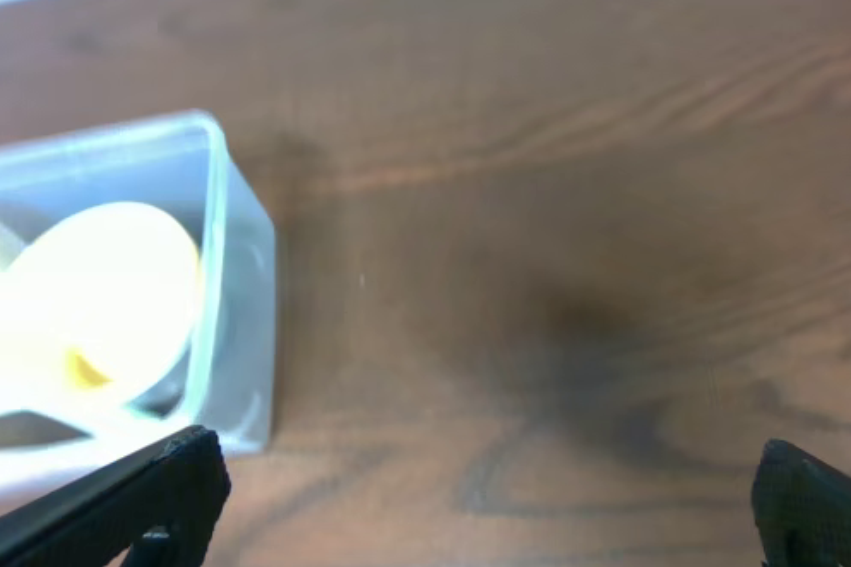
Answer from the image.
How far would my fingertips travel in a straight line to get to the container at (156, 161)? Tell me briefly. Around 12.5 inches, I'd say.
